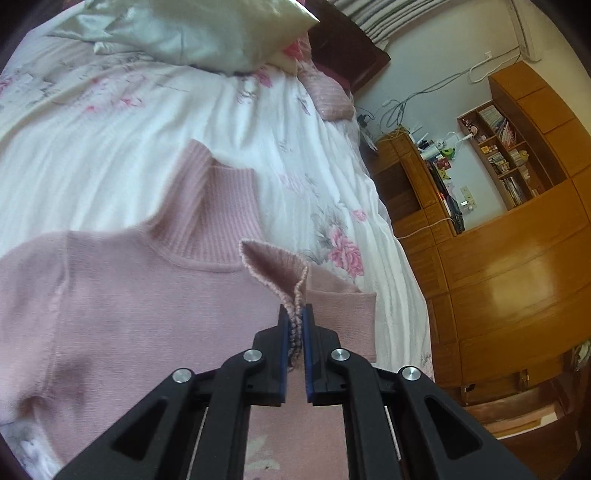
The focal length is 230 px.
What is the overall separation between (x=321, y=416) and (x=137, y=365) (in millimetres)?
269

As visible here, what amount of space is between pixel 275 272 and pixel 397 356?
1.679 feet

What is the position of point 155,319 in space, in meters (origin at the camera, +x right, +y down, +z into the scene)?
(-0.141, 0.078, 0.190)

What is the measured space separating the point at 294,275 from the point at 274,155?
0.366 meters

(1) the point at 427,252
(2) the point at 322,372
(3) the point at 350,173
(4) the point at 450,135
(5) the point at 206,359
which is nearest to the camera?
(2) the point at 322,372

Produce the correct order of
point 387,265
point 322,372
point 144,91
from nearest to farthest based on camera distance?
point 322,372 < point 144,91 < point 387,265

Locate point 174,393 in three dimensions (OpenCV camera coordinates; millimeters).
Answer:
(-37, 47, 52)

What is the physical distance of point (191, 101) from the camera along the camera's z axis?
348 mm

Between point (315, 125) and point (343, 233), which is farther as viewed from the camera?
point (315, 125)

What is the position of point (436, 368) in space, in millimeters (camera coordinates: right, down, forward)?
(1075, 958, 1296)

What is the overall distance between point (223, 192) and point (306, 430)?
36.4 cm

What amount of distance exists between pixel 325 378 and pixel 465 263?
175.9cm

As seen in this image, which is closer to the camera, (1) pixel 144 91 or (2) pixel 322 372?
(2) pixel 322 372

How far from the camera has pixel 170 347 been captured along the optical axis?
0.620 ft

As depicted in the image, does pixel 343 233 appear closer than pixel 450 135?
Yes

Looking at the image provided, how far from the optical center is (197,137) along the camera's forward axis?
0.321 metres

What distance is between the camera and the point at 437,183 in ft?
5.536

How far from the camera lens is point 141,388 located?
0.150 metres

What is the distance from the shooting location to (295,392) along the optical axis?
0.869 feet

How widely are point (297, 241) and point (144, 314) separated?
10.41 inches

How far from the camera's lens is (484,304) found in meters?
1.146

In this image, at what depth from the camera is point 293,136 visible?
568 mm

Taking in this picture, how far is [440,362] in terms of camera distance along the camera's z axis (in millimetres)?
1280
